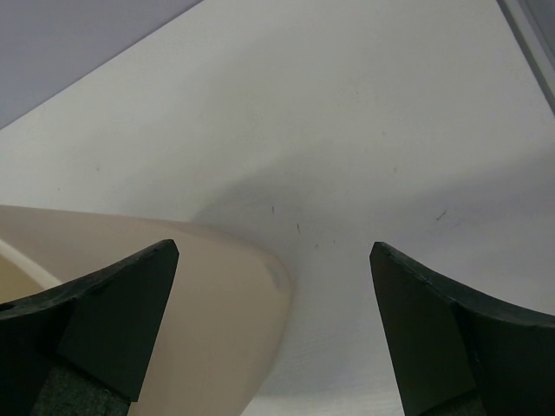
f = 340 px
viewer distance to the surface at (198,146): 17.1 in.
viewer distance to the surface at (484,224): 12.8 in.
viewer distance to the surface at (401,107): 14.0 in.
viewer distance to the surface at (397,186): 13.9 in.
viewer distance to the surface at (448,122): 13.4 in.
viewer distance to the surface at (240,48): 16.6 in.
